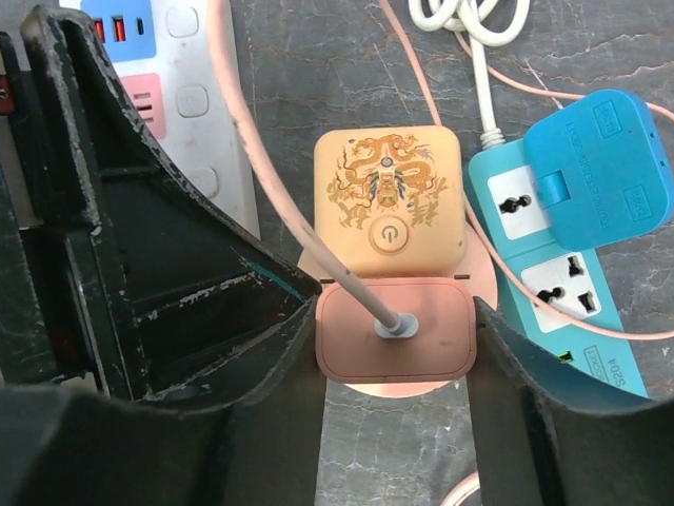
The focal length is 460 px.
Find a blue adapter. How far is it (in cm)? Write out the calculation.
Position in the image: (593, 148)
Opposite edges: (575, 102), (624, 239)
Size in the image = √((624 - 575)² + (239 - 102)²) = 145 px
Real size ≈ 6.3 cm
Depth = focal length · real size / size in the image = 460 · 6.3 / 145 = 20.0 cm
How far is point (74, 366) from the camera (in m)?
0.111
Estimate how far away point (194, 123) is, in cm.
22.3
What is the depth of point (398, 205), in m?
0.163
